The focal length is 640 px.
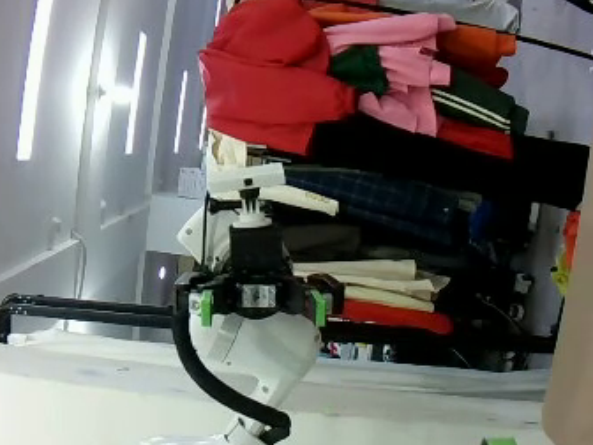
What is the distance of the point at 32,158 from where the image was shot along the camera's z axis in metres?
3.211

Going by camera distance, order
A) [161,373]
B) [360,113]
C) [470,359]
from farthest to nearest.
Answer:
[470,359] > [161,373] > [360,113]

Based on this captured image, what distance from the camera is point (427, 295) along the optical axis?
197.1cm

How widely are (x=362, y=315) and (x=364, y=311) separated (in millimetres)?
13

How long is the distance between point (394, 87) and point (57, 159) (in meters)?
2.513

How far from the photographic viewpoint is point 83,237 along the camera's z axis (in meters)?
4.287

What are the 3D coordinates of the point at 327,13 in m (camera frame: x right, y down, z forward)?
(0.092, -0.631, 1.857)

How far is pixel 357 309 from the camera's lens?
1969 millimetres

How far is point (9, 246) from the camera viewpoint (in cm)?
302.1

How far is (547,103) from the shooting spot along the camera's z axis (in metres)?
2.963

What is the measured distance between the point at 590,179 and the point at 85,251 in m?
3.974

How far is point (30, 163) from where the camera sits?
3184 millimetres

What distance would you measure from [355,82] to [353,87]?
0.016 m

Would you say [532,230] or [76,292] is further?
[76,292]

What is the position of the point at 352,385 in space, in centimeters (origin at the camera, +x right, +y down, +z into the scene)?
(19.2, 56.0, 214.4)

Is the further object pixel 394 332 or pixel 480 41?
pixel 394 332

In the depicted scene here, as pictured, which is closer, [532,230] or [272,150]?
[272,150]

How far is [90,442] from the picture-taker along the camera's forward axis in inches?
70.66

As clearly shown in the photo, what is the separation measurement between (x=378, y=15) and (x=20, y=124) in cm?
195.6

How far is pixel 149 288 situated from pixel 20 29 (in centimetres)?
363.0

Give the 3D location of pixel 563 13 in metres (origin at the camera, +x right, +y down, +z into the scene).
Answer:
(1.290, -1.037, 2.817)

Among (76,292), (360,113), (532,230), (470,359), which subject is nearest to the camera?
(360,113)

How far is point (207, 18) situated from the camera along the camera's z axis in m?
6.336
